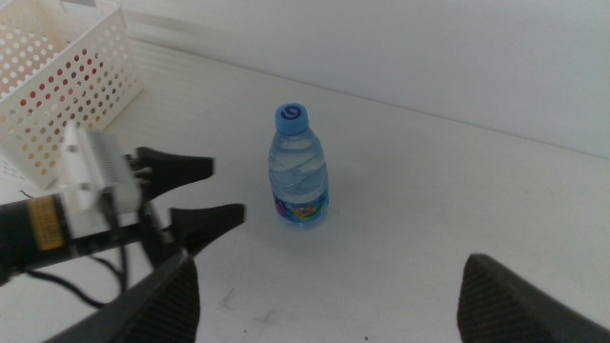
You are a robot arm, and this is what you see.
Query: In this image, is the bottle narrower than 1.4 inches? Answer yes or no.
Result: no
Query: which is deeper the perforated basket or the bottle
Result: perforated basket
